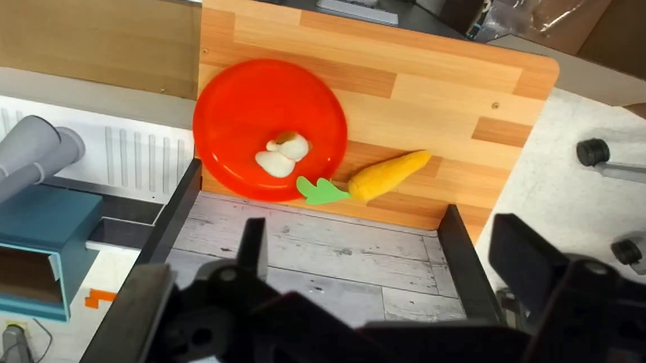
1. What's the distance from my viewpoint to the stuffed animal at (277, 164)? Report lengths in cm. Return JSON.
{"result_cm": 48.7}
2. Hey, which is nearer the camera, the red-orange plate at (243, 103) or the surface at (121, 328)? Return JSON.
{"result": "surface at (121, 328)"}
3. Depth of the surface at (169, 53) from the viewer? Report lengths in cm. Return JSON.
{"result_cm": 55.8}
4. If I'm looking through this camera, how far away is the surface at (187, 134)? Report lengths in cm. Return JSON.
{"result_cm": 52.9}
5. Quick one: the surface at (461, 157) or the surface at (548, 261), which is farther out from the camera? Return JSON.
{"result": "surface at (461, 157)"}
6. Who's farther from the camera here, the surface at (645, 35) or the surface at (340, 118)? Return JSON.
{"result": "surface at (645, 35)"}
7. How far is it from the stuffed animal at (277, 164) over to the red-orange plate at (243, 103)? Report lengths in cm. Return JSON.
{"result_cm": 8.1}
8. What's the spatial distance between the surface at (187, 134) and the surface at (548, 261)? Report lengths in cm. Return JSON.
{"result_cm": 48.3}
